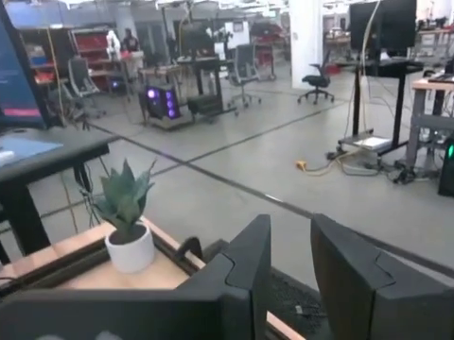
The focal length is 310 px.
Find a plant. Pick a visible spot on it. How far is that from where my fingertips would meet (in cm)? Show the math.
Where the fingertips would meet: pixel (291, 223), depth ≈ 10.9 cm
Plant: pixel (120, 203), depth ≈ 62.9 cm
Forward = object depth - fingertip depth = 62.9 - 10.9 = 52.0 cm
Right of the fingertips ≈ -30.0 cm
Down from the fingertips ≈ 4.7 cm
Total distance = √(forward² + right² + down²) = √(52.0² + (-30.0)² + 4.7²) = 60.2 cm
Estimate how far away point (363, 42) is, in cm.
285.1
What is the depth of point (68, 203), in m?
2.745
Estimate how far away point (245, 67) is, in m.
5.375
